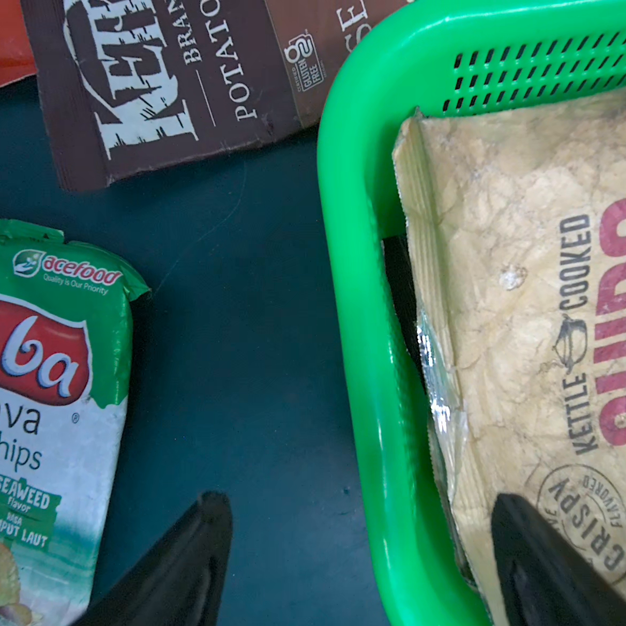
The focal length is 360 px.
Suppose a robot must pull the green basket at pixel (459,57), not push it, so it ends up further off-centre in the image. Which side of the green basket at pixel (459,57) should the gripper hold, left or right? Right
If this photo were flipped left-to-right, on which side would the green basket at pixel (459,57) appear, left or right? Left
